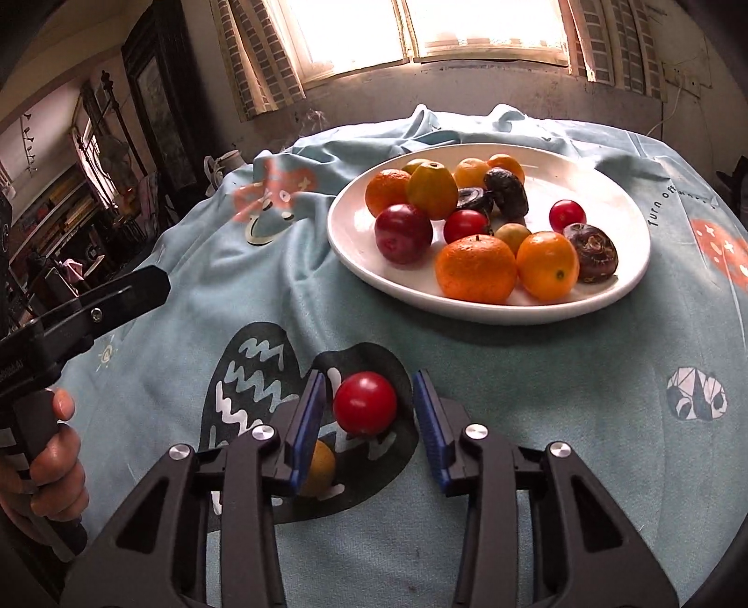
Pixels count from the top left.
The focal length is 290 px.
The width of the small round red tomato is 2.9 cm.
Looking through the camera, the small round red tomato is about 11.5 cm away.
